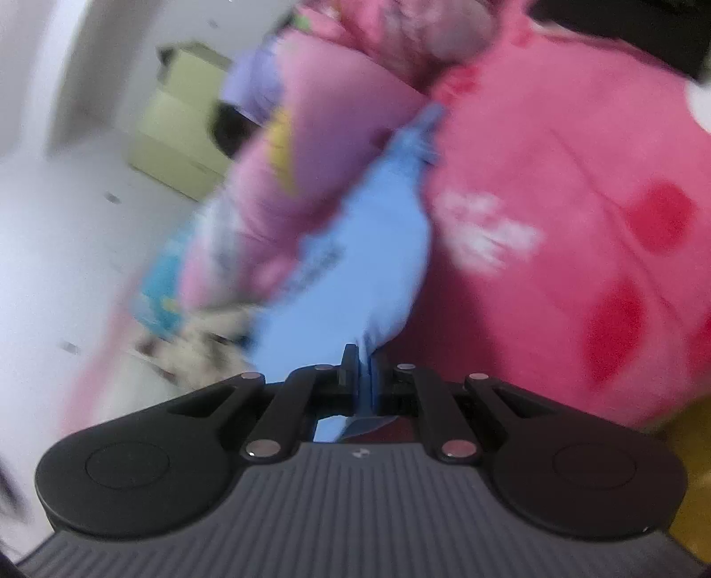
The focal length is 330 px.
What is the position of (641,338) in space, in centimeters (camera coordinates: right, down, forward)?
(15.1, 3.0, 12.9)

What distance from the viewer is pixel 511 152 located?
0.965ft

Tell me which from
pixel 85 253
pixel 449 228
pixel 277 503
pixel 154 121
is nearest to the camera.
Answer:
pixel 277 503

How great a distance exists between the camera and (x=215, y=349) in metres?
0.737

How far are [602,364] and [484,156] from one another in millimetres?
263

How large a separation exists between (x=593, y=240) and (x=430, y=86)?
53.5 centimetres

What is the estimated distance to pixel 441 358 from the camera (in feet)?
0.836

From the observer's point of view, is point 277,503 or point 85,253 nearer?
point 277,503

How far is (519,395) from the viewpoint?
0.248 feet

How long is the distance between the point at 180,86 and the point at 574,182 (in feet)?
8.573

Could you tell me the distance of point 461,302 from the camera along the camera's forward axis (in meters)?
0.265

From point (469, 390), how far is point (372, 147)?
568 millimetres

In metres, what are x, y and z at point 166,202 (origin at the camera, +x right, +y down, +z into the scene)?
(-1.497, -0.623, 2.274)

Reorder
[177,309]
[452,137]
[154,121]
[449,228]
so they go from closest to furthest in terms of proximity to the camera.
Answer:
[449,228] < [452,137] < [177,309] < [154,121]

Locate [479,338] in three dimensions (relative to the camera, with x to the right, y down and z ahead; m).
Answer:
(0.089, 0.041, 0.231)

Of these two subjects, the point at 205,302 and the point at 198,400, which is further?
the point at 205,302

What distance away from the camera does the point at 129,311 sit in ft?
5.036

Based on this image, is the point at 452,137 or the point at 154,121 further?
the point at 154,121

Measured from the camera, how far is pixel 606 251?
0.161 m

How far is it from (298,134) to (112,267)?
5.763 ft

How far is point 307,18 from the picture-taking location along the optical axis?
1.658 feet

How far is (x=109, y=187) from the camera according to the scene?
6.423ft

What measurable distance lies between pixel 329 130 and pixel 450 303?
1.344 ft
